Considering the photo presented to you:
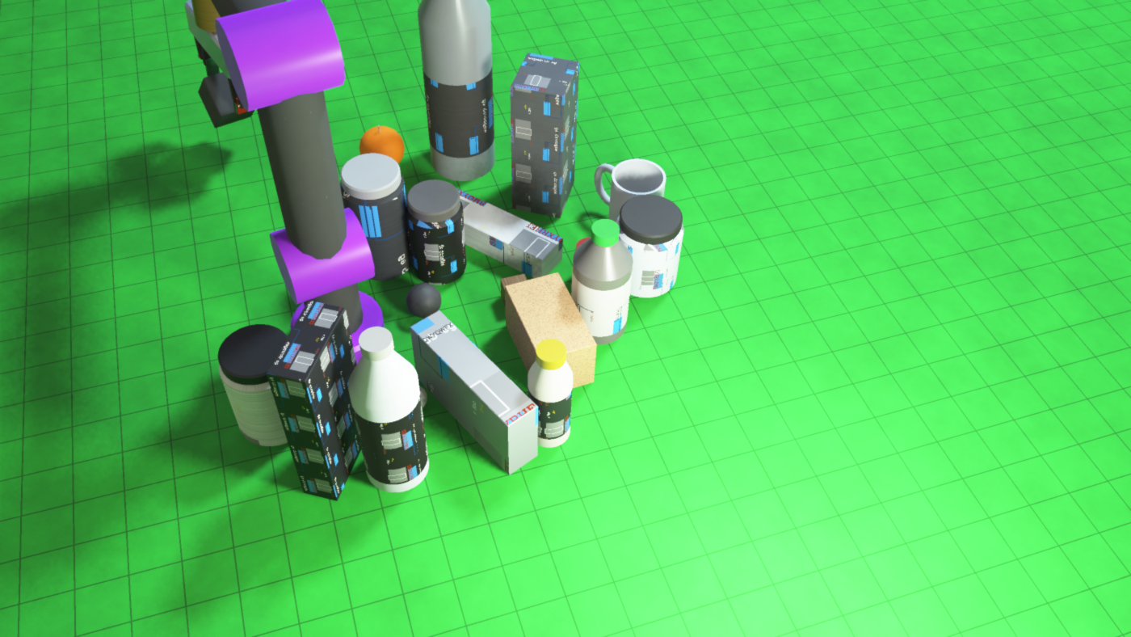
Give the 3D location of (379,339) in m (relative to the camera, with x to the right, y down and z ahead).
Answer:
(-0.168, 0.019, 0.911)

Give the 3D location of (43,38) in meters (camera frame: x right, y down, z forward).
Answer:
(-0.807, -0.432, 1.560)

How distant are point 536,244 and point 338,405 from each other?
360mm

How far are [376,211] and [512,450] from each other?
1.065 feet

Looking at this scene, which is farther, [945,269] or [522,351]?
[945,269]

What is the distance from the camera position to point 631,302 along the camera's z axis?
1229 mm

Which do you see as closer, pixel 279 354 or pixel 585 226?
pixel 279 354

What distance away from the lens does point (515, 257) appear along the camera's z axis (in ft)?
4.082

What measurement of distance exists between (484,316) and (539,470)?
22.6 centimetres

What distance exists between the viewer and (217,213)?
1.312m

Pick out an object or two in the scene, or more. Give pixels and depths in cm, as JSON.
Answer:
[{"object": "bottle", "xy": [551, 392], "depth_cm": 101.4}]

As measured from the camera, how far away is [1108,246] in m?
1.318

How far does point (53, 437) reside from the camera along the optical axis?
1.077m

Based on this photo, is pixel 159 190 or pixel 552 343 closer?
pixel 552 343

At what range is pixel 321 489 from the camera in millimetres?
1025

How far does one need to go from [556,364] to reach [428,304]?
0.798ft

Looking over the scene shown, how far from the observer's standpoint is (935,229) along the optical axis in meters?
1.331

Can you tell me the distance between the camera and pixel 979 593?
3.239 ft
